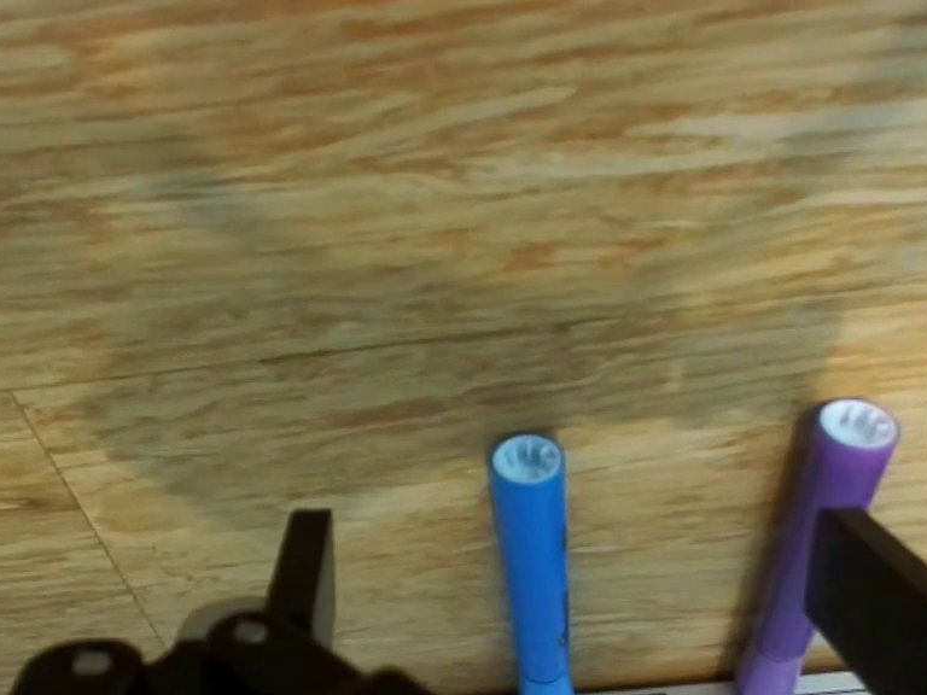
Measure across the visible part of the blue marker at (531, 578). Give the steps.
Actual size ≈ 1.7 cm
Endpoints: (503, 579), (566, 577)
Size in pixels = sqrt((566 - 503)^2 + (579 - 577)^2) = 63 px
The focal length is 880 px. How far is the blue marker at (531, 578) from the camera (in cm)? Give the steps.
Distance from the camera = focal length * actual size / size in pixels = 880 * 1.7 / 63 = 23.7 cm
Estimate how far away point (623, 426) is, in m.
0.22
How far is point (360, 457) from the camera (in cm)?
22.6
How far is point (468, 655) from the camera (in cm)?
28.8
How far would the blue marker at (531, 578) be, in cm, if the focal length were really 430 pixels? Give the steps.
Distance from the camera = focal length * actual size / size in pixels = 430 * 1.7 / 63 = 11.6 cm
